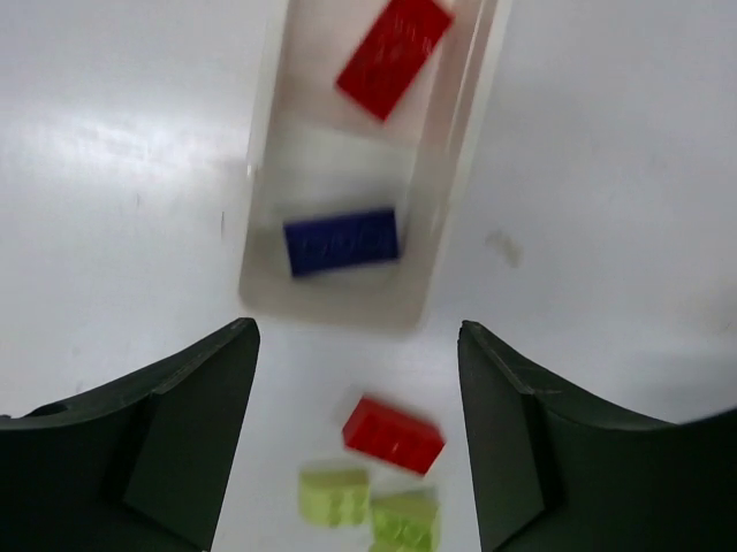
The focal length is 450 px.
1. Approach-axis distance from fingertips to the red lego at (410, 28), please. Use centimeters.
Around 13.4 cm to go.
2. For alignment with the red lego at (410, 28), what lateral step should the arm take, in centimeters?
2.4 cm right to line up with the red lego at (410, 28).
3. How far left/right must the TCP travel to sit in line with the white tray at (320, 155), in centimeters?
2.2 cm left, roughly.
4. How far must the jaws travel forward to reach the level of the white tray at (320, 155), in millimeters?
The white tray at (320, 155) is 130 mm ahead.
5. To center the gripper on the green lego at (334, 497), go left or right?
The green lego at (334, 497)? left.
